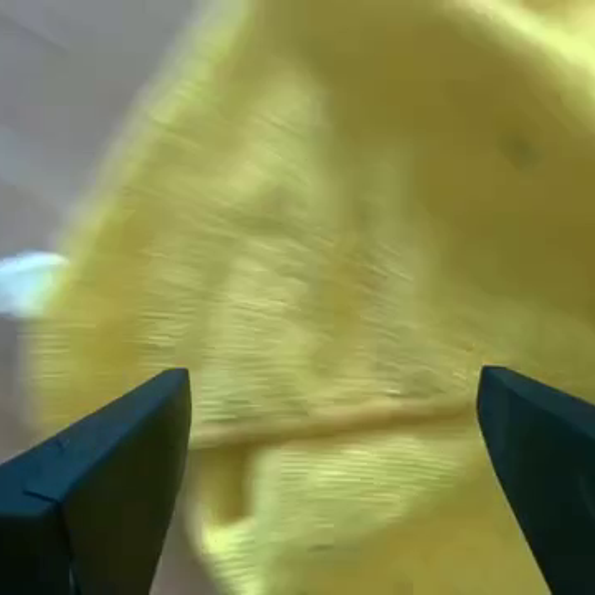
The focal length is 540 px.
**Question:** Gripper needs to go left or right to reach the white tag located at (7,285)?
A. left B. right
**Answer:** A

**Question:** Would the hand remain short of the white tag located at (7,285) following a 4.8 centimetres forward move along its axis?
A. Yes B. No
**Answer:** A

